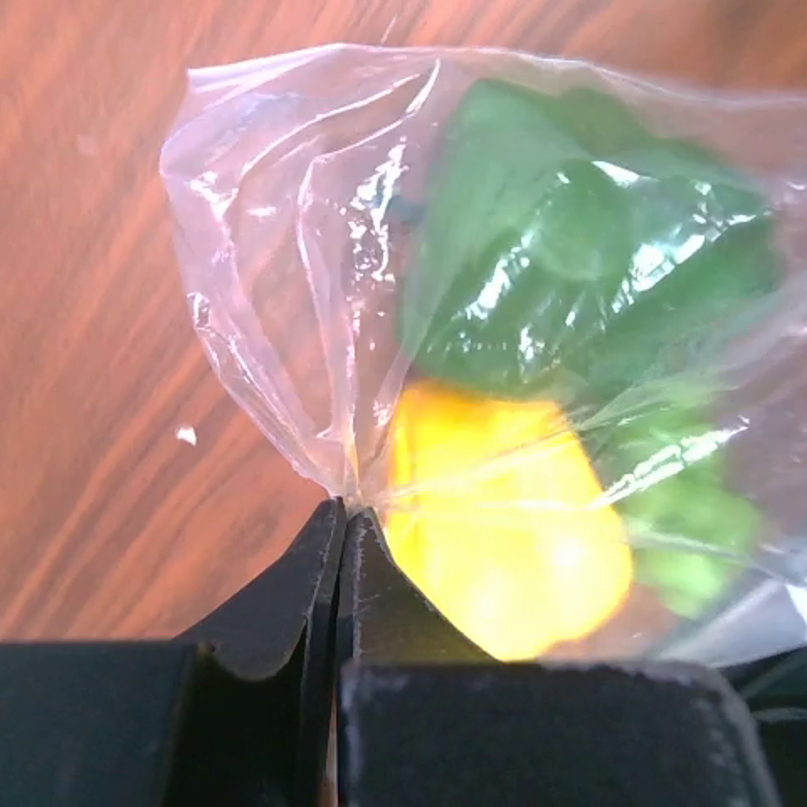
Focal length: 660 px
the green pepper at (x=596, y=253), width Answer: 11.2 cm.
How far does the bag at (x=565, y=315) sit from the green pepper at (x=596, y=253)? Answer: 2.2 cm.
Distance of the bag at (x=565, y=315) from the lens? Answer: 21.8 cm.
